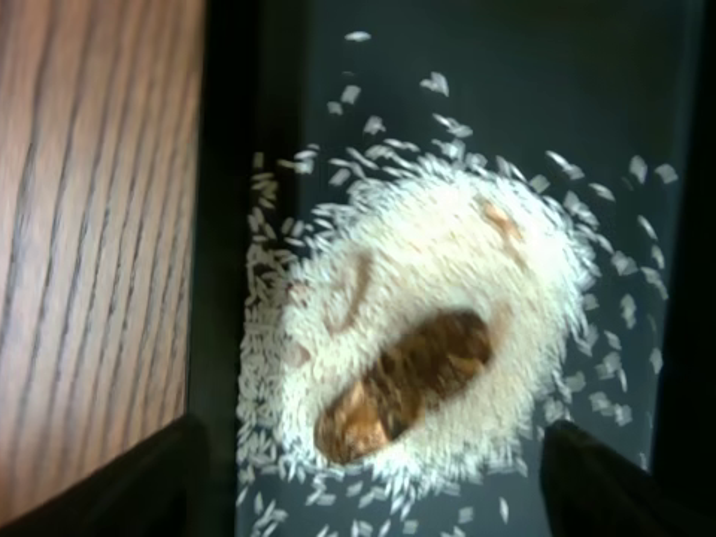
Question: What's the camera's distance to the spot at pixel x=287, y=38?
[A] 17.6 centimetres [B] 11.9 centimetres
Answer: A

Question: Camera-to-spot at pixel x=461, y=224 range?
[A] 17.9 centimetres [B] 36.3 centimetres
Answer: A

Question: I'm trying to tell which is farther from the camera, the spot at pixel x=185, y=439 or the spot at pixel x=49, y=363.
[A] the spot at pixel x=185, y=439 [B] the spot at pixel x=49, y=363
Answer: B

